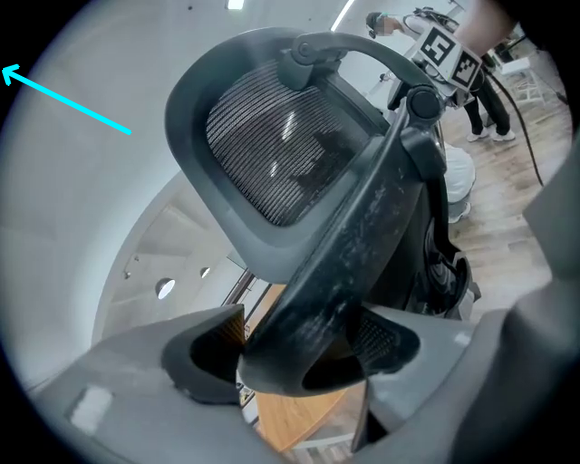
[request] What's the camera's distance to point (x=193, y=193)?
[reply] 3.65m
